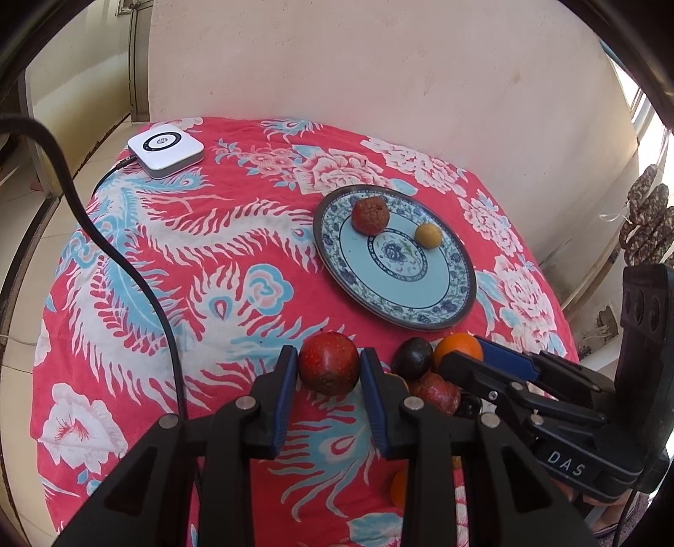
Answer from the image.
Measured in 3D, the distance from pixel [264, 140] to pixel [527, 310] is 35.7 cm.
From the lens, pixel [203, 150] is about 20.1 cm away.
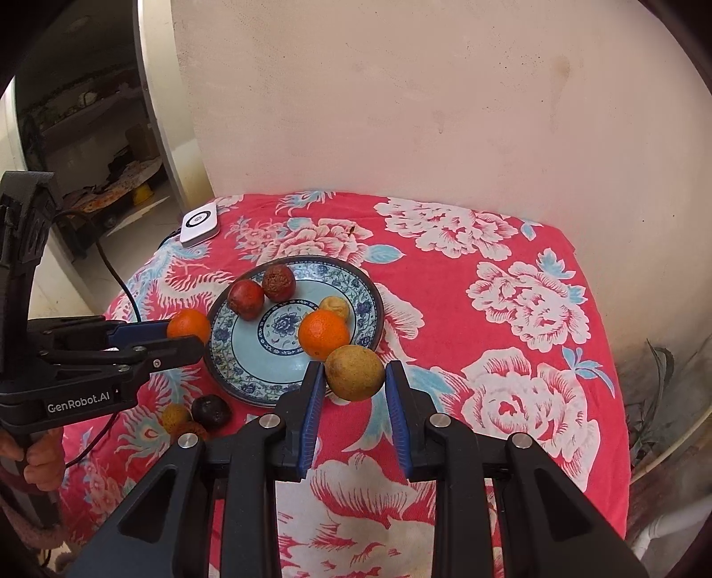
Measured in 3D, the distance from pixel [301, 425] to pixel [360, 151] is 32.8 cm.
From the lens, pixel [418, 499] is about 12.3 cm away.
